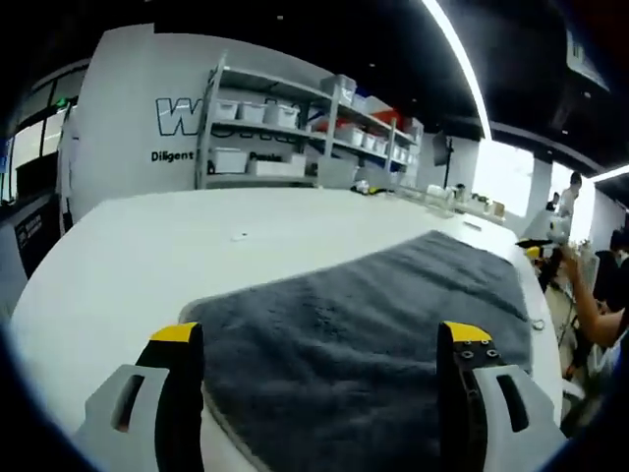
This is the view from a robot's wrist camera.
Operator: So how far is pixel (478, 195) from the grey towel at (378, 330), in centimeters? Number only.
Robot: 397.9
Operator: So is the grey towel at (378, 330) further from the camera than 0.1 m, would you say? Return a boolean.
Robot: true
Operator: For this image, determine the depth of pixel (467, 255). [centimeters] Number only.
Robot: 44.9
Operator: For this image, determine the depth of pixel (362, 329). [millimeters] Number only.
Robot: 191
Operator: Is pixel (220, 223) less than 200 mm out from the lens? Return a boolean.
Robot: false
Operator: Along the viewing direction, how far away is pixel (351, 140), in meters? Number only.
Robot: 2.824
